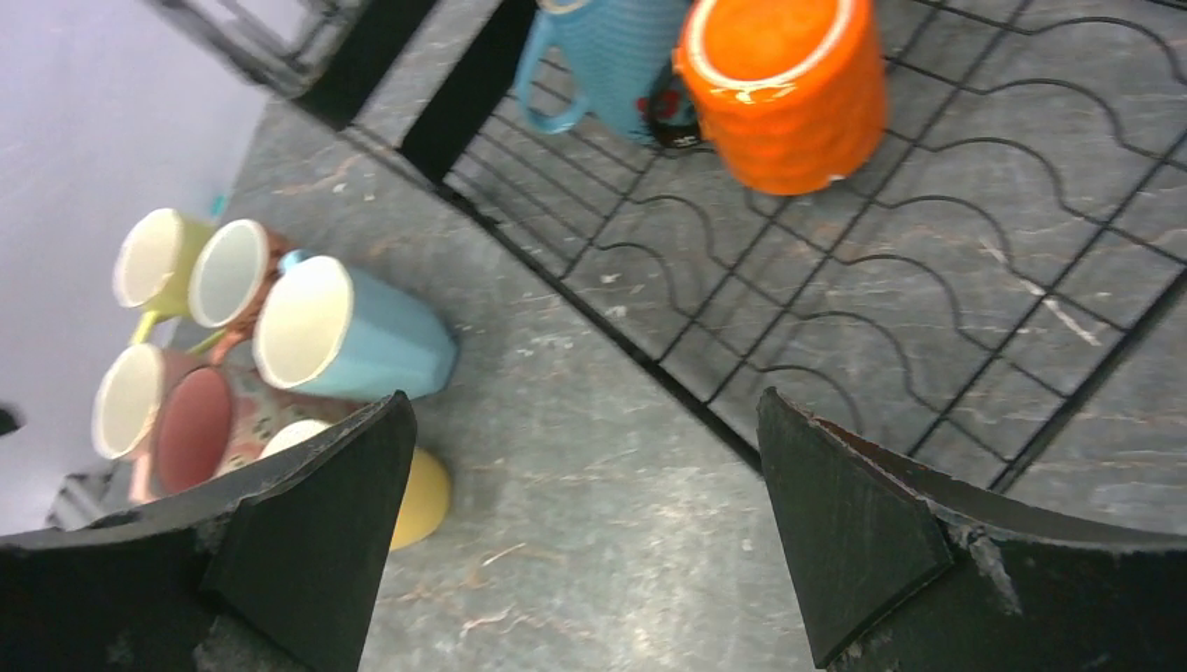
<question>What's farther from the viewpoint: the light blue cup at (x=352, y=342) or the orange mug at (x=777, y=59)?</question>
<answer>light blue cup</answer>
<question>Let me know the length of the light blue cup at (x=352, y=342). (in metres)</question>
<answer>0.125</answer>
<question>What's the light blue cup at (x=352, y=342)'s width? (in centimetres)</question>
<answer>7.5</answer>
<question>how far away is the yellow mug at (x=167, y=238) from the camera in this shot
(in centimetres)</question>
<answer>46.7</answer>
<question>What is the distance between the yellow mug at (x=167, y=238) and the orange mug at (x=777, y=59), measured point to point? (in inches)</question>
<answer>18.2</answer>
